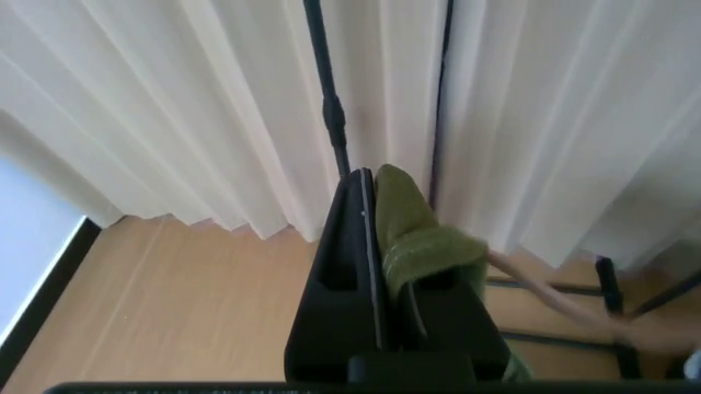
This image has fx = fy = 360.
Operator: Could you work out the distance between the point at 335,48 and the point at 37,81 (m)? Roughly is fine.
Robot: 0.82
Operator: Could you work out the distance between the point at 592,354 and the point at 246,26 (m)? Roughly is fine.
Robot: 1.25
Operator: Could you work out the distance between the point at 167,339 and the point at 192,126 (m)? Roughly is fine.
Robot: 0.83
